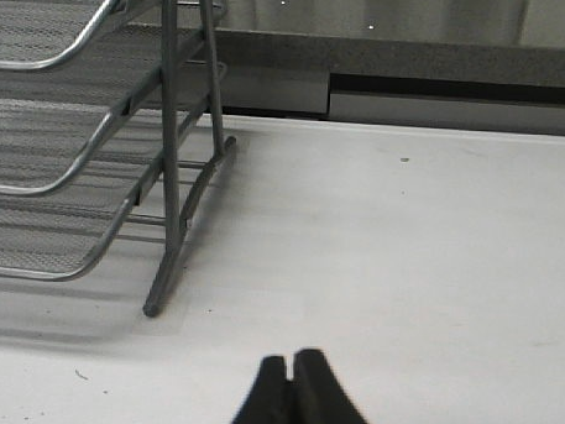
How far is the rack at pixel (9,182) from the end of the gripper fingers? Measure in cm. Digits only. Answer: 26.1
